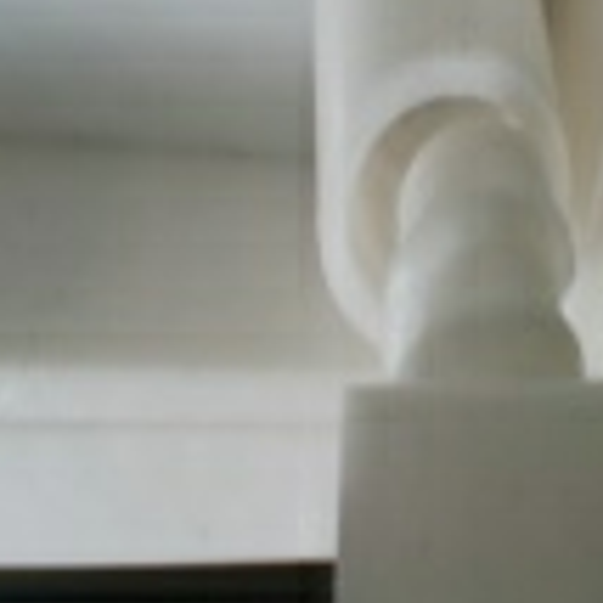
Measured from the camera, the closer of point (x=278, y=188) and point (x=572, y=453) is point (x=572, y=453).
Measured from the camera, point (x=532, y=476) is 7.6 centimetres away.
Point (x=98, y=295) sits 13.3 centimetres from the camera.
